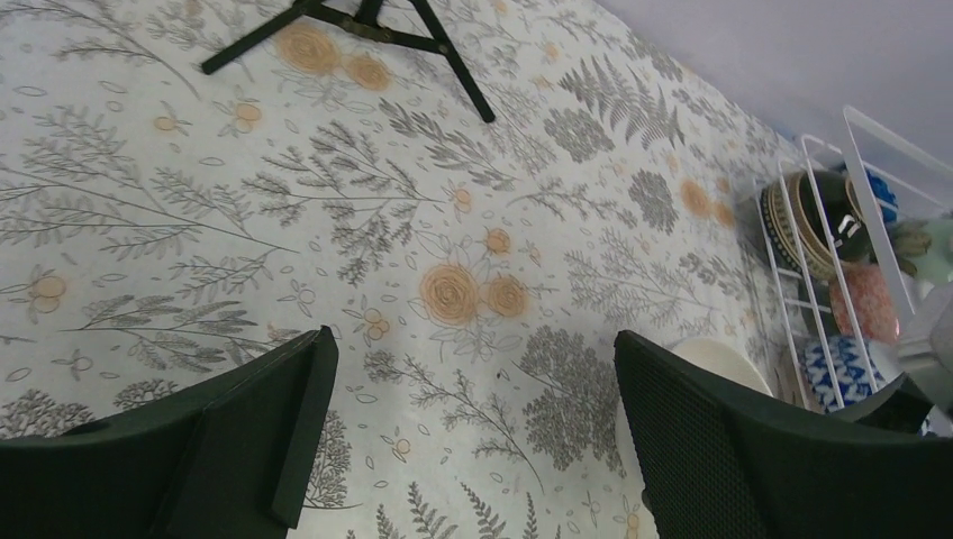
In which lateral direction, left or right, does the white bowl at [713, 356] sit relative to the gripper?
Relative to the gripper, the white bowl at [713, 356] is on the right.

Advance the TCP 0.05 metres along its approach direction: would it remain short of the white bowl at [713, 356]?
Yes.

